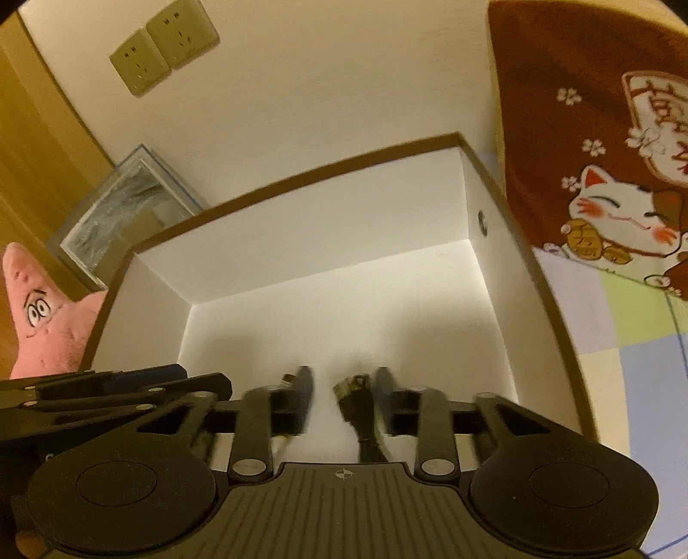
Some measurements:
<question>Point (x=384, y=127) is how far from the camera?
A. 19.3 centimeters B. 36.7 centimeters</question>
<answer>B.</answer>
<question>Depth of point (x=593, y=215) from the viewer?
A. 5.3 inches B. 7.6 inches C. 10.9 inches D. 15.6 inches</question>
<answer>B.</answer>
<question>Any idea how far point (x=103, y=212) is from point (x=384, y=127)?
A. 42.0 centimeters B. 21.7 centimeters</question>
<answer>A.</answer>
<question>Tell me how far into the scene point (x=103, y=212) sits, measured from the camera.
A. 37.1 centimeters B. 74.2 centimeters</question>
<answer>A.</answer>
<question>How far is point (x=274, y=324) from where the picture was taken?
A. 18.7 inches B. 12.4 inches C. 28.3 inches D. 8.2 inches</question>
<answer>B.</answer>
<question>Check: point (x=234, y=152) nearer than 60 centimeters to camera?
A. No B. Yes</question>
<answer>B.</answer>
